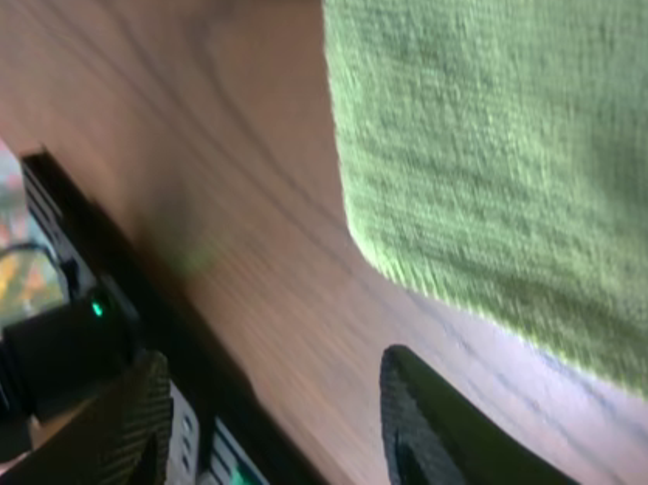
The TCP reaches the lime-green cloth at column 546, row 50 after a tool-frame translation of 2.4 inches right, 2.2 inches up and 1.6 inches forward.
